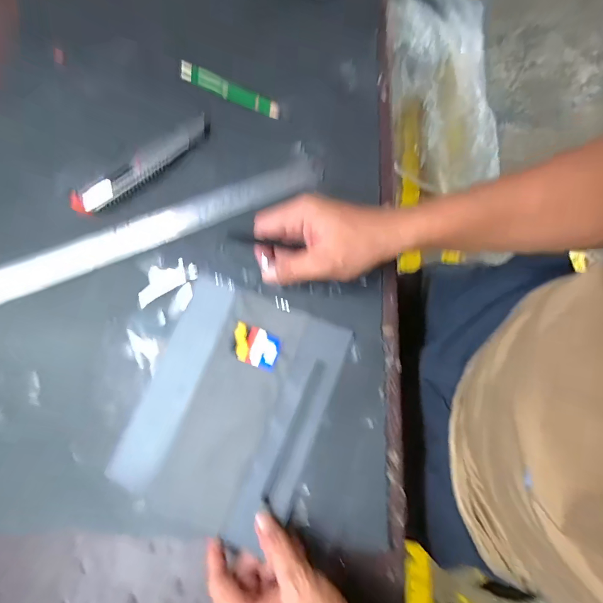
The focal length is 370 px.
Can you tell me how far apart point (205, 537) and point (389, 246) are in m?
0.307

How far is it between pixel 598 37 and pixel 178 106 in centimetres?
168.3

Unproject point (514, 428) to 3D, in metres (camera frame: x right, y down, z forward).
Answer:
(0.169, 0.100, 0.293)

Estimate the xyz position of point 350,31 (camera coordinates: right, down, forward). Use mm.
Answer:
(61, -338, 464)

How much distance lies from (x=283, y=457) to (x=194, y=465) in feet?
0.279

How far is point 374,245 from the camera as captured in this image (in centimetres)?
32.8

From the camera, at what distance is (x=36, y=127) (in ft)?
1.369

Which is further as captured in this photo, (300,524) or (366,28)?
(366,28)

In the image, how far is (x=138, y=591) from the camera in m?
0.334

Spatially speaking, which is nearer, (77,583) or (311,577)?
(311,577)

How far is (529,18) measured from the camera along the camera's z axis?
136.7cm

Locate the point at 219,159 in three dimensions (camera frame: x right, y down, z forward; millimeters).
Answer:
(-94, -164, 427)

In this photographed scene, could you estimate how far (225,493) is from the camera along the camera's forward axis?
33.9cm

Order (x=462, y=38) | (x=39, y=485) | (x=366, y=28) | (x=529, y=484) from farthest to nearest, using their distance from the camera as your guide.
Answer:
1. (x=462, y=38)
2. (x=366, y=28)
3. (x=39, y=485)
4. (x=529, y=484)

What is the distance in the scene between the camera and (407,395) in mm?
429

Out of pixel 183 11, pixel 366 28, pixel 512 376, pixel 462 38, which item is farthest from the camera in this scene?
pixel 462 38

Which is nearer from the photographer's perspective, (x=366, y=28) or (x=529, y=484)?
(x=529, y=484)

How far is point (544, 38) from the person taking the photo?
1350mm

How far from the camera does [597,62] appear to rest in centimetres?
134.0

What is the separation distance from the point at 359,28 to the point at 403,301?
0.344 m

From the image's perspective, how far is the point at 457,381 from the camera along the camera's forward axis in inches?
16.75

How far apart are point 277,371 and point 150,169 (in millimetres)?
271

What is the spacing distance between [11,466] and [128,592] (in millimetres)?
161
